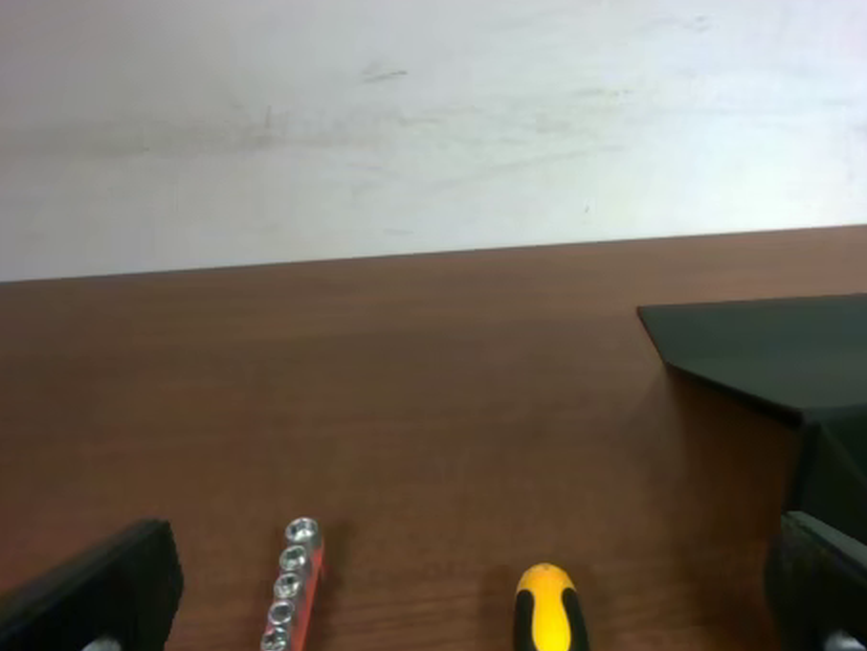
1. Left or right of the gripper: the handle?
From what I can see, right.
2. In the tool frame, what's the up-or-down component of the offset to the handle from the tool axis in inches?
5.1 in down in the wrist view.
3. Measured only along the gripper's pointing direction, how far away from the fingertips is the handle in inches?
That'd be 3.6 in.
